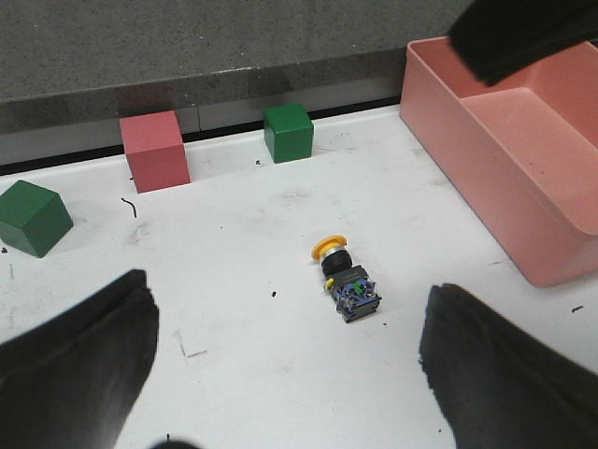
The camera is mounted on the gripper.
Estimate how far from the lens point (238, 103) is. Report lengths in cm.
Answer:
55.7 cm.
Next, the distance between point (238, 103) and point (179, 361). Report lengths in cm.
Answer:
30.7 cm.
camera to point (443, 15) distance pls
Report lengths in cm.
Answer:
63.1 cm.
